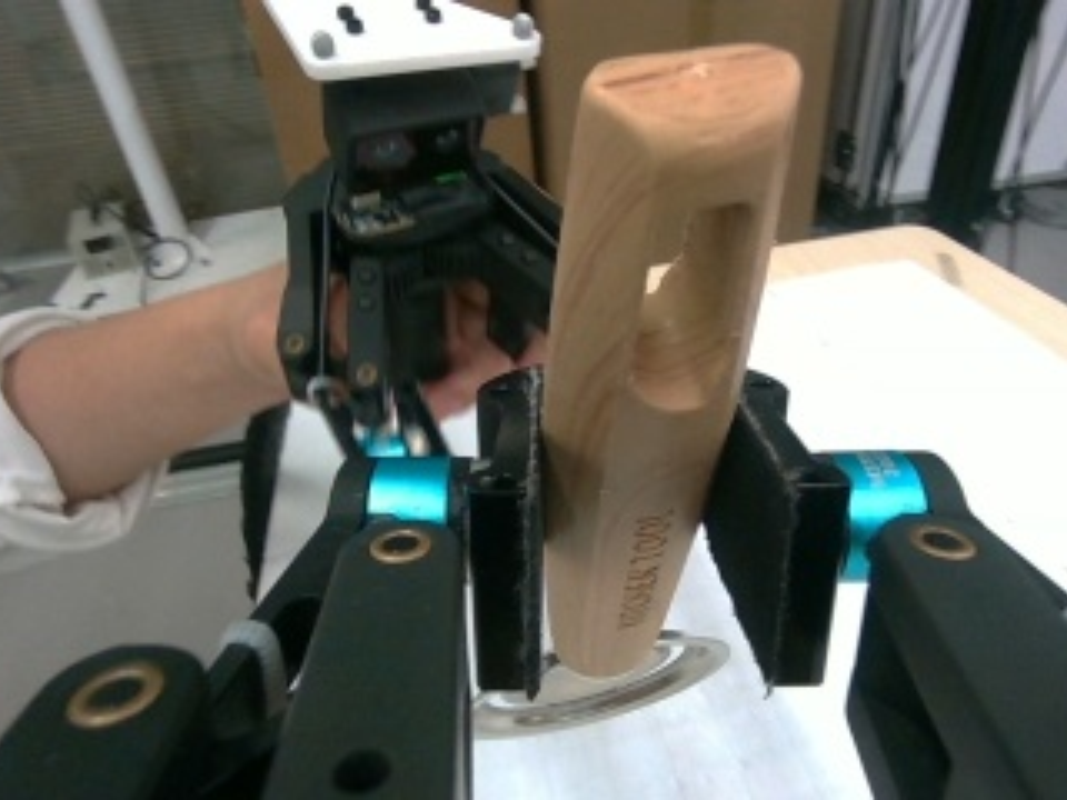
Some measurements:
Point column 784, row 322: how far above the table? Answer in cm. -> 0.0 cm
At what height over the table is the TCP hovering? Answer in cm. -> 20.2 cm
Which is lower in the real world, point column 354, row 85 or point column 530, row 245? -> Point column 530, row 245
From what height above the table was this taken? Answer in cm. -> 27.0 cm
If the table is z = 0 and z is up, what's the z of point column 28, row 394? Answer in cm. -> 11.5 cm
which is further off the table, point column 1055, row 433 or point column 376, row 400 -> Point column 376, row 400
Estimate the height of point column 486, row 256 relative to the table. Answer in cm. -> 18.2 cm
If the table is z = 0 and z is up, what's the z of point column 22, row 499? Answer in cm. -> 7.6 cm
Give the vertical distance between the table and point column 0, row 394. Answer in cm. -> 11.9 cm
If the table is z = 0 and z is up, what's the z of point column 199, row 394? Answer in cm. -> 11.6 cm
